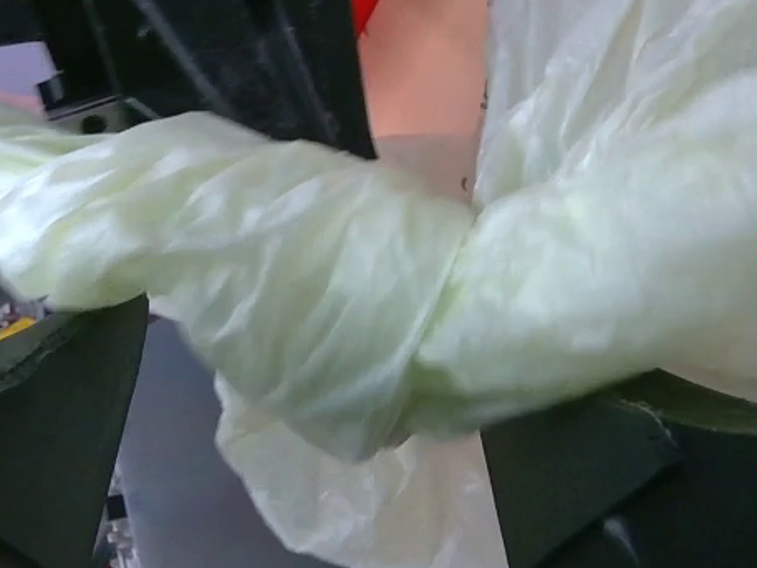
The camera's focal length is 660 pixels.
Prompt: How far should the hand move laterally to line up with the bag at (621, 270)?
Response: 0.043 metres right

